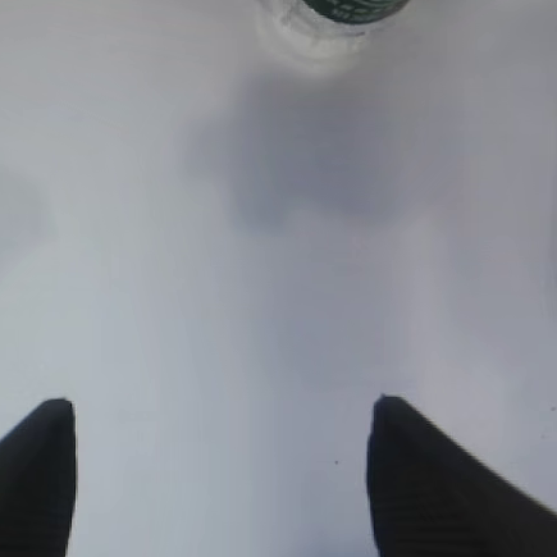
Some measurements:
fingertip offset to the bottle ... 0.042 m to the right; 0.075 m up; 0.189 m forward
